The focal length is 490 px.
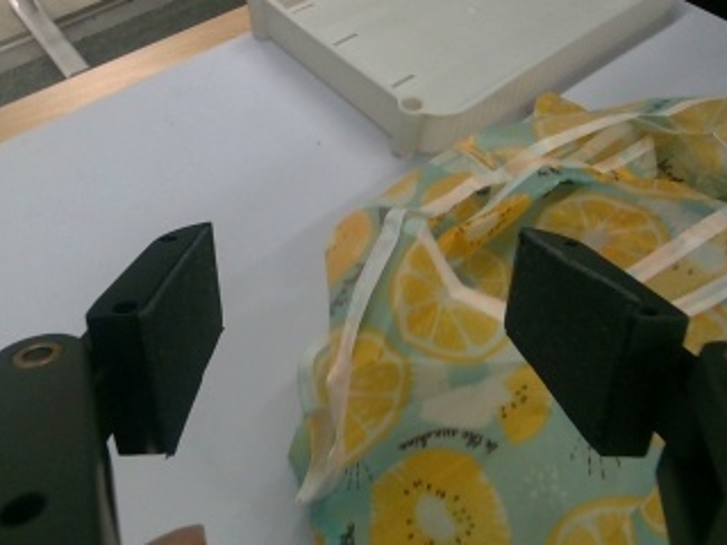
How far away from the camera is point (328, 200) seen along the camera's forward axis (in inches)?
11.89

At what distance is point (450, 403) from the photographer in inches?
6.69

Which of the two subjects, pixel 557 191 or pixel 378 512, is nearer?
pixel 378 512

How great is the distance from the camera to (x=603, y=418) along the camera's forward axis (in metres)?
0.083

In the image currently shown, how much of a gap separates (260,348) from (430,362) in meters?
0.116

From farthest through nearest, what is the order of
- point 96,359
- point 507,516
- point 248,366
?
point 248,366
point 507,516
point 96,359

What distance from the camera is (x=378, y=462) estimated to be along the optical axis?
171 millimetres

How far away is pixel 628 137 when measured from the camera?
10.18 inches

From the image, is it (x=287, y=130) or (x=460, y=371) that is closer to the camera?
(x=460, y=371)

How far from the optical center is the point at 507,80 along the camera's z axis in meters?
0.311

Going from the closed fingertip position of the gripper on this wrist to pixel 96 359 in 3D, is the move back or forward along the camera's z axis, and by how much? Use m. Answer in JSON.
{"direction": "back", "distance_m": 0.034}

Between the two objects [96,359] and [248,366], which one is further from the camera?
[248,366]

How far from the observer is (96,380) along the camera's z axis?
0.242 feet

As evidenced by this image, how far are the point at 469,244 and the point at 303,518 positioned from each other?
13.6 centimetres

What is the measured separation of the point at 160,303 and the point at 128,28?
169.8 cm

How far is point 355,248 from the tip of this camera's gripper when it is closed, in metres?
0.071

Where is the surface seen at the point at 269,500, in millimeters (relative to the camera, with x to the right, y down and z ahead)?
(-41, 99, 211)

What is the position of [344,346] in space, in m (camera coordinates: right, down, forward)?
(-0.006, 0.023, 0.156)

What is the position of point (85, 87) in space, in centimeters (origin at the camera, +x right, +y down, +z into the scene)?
(-20.8, -13.9, 35.4)

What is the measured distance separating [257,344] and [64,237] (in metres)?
0.135

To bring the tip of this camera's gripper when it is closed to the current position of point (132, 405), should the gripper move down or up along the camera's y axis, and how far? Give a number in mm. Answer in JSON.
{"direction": "down", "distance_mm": 26}

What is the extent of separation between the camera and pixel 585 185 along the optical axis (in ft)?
0.735

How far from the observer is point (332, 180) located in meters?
0.311

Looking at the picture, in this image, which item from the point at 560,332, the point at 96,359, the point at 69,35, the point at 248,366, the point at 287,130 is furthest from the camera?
the point at 69,35

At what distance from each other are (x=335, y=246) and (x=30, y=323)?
178mm

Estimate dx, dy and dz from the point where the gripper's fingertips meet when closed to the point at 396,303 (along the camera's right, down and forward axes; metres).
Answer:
(0.013, 0.015, 0.055)

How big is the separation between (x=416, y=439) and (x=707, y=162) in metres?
0.194
